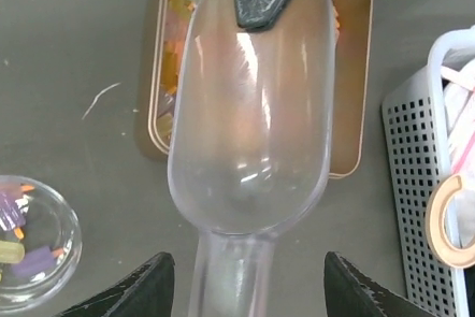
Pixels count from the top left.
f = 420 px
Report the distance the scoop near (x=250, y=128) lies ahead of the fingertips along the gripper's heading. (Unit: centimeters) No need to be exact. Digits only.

4

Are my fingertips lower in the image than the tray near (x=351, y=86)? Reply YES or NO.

YES

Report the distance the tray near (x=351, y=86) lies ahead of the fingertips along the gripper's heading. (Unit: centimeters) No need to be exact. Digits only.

25

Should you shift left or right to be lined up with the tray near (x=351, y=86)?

right

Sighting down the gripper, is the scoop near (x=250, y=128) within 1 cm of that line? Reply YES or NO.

NO

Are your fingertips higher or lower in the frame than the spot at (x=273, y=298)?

higher

